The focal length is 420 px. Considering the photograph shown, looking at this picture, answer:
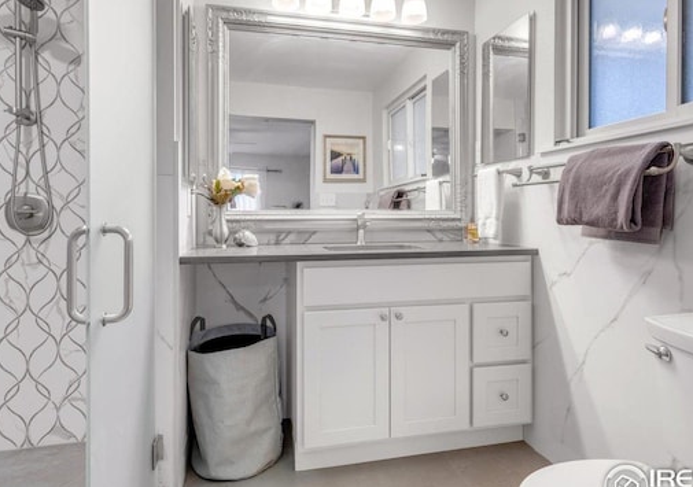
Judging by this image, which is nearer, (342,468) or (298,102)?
(342,468)

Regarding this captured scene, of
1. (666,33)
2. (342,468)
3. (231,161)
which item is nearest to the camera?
(666,33)

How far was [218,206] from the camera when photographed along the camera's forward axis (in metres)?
1.83

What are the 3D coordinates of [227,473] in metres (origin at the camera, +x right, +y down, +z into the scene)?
(-0.46, 0.89, 1.62)

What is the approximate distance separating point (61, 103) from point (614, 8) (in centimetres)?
225

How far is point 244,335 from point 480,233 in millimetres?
1248

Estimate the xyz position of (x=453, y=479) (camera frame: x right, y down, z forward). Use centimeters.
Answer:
(41, 91, 165)

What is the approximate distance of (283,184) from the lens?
6.93ft

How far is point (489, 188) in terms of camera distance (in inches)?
82.0

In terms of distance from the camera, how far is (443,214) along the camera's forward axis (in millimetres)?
2314

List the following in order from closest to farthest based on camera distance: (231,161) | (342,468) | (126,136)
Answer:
(126,136), (342,468), (231,161)

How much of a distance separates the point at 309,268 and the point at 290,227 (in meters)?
0.59

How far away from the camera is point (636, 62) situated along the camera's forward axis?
1527 mm

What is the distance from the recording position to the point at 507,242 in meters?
2.09

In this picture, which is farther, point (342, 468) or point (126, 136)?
point (342, 468)

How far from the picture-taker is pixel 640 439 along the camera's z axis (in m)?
1.42

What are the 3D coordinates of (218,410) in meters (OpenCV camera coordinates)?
(-0.49, 0.64, 1.61)

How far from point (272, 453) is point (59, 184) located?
145 centimetres

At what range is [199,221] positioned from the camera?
78.6 inches

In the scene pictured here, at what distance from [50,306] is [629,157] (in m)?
2.25

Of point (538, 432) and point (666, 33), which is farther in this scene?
point (538, 432)

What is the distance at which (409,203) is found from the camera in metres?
2.29

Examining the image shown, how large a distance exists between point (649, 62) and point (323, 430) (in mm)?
1745
